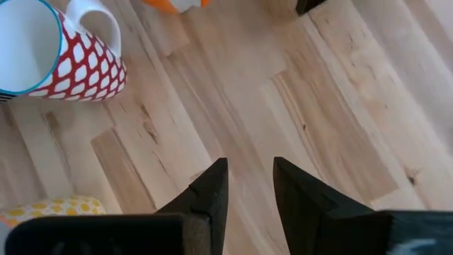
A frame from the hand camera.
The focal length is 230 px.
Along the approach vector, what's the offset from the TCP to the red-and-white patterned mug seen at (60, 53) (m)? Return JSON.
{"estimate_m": 0.095}
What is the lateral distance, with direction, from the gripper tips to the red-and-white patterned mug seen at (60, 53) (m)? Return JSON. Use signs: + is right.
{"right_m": -0.148}
